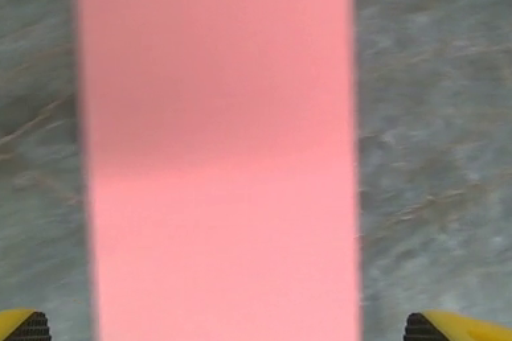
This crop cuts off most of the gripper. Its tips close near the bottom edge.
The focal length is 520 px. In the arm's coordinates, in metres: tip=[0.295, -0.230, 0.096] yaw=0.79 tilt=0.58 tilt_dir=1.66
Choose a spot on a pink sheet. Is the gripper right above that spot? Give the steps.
Pink sheet: at (216, 1)
Where the gripper would land: (129, 243)
Offset right in the picture: about 0.030 m
Offset up in the picture: about 0.080 m
Picture right, in the arm's axes = (cos(yaw), sin(yaw)) = (cos(0.79), sin(0.79)) = (0.704, 0.710)
Picture up, in the arm's axes = (-sin(yaw), cos(yaw)) = (-0.710, 0.704)
Move = offset right * picture right + offset up * picture up = 0.030 * (0.704, 0.710) + 0.080 * (-0.710, 0.704) = (-0.036, 0.078) m
Goal = tip + move = (0.295, -0.230) + (-0.036, 0.078) = (0.259, -0.152) m
Distance to move = sqrt((-0.036)^2 + 0.078^2) = 0.086 m
Lined up (within 0.02 m)? 0.086 >= 0.02, so no
